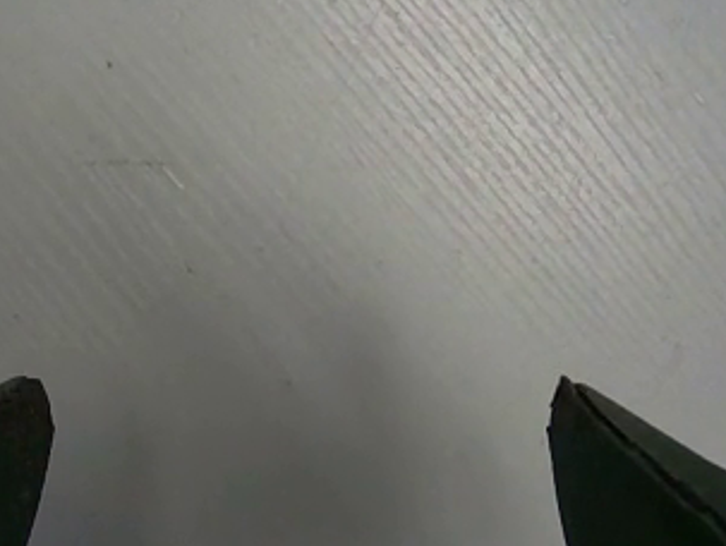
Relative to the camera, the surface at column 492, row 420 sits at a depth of 24.5 cm.
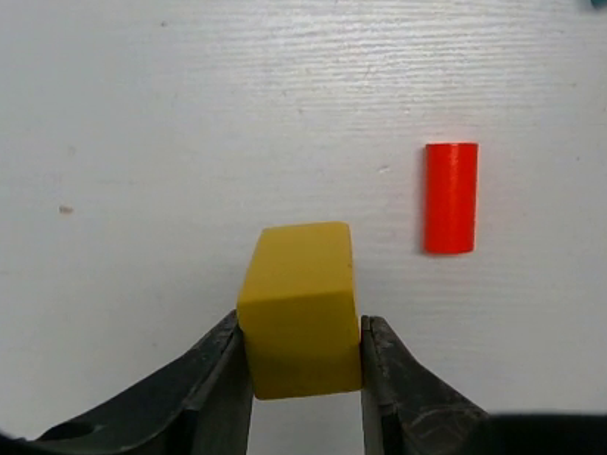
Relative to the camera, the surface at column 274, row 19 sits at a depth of 27.7 cm.
